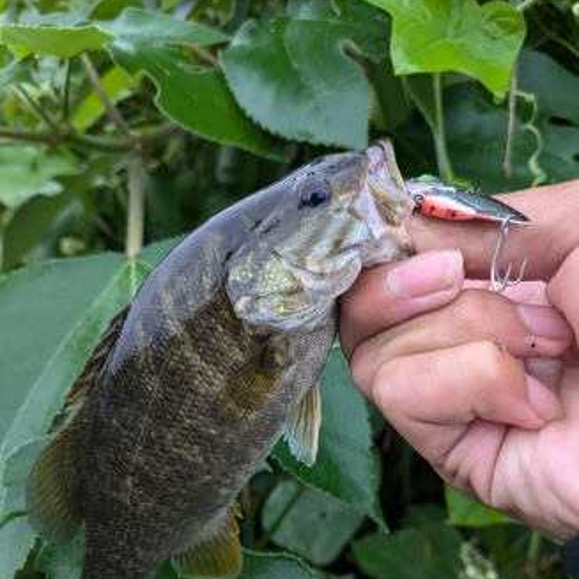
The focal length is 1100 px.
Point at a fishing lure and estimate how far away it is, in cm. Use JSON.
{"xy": [470, 209], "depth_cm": 36.8}
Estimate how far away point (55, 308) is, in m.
0.523
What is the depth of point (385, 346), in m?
0.400
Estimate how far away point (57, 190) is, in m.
0.579
